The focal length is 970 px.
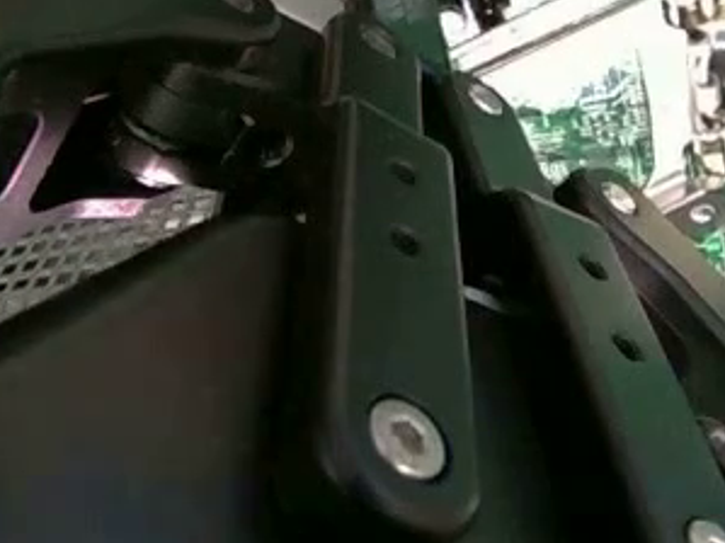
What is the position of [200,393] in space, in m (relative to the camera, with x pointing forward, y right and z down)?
(0.073, -0.012, 0.009)

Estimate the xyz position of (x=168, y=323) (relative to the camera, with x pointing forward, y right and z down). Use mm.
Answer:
(76, -15, 4)

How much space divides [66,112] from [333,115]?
0.029 metres

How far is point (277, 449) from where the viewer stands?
0.072 metres

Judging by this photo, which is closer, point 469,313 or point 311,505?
point 311,505

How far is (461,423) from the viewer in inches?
2.93

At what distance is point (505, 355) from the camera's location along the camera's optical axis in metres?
0.097

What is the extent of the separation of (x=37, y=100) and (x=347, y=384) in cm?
4.8

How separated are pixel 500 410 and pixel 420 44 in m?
0.067

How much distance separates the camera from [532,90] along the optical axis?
181 mm

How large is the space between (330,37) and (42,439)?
7.4 centimetres

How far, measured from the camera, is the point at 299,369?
7.5 cm

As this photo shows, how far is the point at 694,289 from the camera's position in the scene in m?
0.121

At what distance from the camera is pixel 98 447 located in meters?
0.065

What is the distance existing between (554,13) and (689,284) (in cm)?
6.4

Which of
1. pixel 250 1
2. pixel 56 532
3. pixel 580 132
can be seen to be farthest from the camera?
pixel 580 132

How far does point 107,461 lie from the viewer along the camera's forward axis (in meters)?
0.064

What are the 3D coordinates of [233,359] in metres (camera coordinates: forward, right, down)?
(0.077, -0.010, 0.007)

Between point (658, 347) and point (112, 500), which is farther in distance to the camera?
point (658, 347)

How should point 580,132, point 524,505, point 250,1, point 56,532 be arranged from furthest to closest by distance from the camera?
point 580,132 → point 250,1 → point 524,505 → point 56,532

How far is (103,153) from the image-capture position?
0.365ft

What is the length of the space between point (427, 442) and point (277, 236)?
28 mm

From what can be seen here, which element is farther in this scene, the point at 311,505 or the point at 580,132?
the point at 580,132
